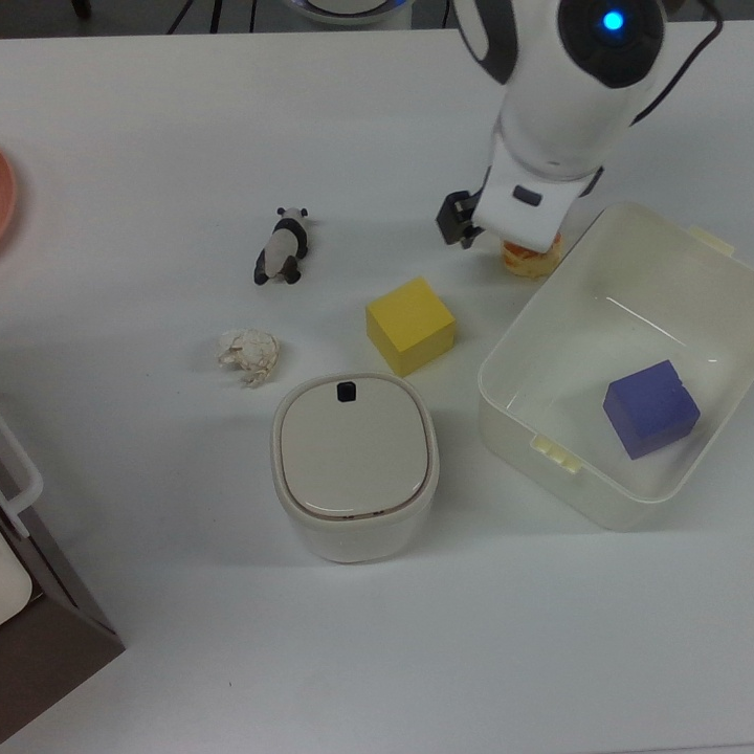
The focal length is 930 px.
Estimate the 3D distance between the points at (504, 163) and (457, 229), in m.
0.13
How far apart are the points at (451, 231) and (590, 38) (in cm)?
27.8
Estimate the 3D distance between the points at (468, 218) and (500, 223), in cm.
10.6
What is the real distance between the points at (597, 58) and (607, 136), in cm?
7.4
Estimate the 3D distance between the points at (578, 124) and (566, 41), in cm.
5.9
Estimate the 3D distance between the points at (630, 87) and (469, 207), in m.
0.24
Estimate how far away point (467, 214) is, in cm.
79.5
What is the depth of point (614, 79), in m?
0.57
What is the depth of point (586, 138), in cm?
62.0
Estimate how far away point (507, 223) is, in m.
0.69
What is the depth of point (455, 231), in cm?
81.9
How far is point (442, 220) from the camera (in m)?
0.84
